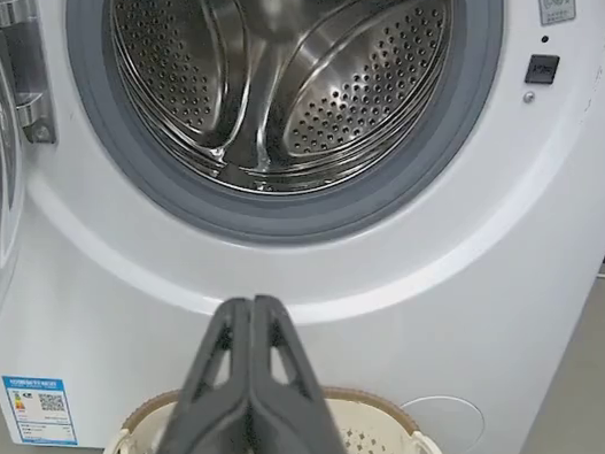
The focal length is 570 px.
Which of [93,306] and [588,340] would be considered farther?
[588,340]

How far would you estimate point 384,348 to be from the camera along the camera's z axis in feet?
1.842

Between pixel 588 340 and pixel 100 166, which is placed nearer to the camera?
pixel 100 166

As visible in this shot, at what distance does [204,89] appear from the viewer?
30.64 inches

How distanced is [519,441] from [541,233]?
10.81 inches

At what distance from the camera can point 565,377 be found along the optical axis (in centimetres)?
84.9

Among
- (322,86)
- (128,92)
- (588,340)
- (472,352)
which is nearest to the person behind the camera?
(128,92)

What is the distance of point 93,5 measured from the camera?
431 millimetres

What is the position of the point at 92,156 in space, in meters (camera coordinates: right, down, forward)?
(-0.184, -0.060, 0.485)

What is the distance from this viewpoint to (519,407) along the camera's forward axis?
60.6cm

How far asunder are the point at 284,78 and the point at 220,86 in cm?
9.6

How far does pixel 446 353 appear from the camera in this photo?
0.565 m

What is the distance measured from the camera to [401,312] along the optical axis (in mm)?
541

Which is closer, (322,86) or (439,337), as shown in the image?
(439,337)

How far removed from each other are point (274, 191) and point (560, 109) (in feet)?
0.840

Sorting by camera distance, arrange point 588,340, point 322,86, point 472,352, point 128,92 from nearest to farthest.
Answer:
point 128,92, point 472,352, point 322,86, point 588,340

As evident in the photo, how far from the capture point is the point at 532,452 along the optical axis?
71.7 cm

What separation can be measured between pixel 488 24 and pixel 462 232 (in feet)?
0.577

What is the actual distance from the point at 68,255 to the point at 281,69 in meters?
0.392

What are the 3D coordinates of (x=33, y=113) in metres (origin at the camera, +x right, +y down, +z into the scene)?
(-0.218, -0.092, 0.451)

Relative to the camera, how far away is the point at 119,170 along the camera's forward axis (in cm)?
49.3

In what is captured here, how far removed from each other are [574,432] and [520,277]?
14.41 inches

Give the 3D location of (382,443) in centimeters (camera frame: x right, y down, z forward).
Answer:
(8.4, 22.6, 57.0)
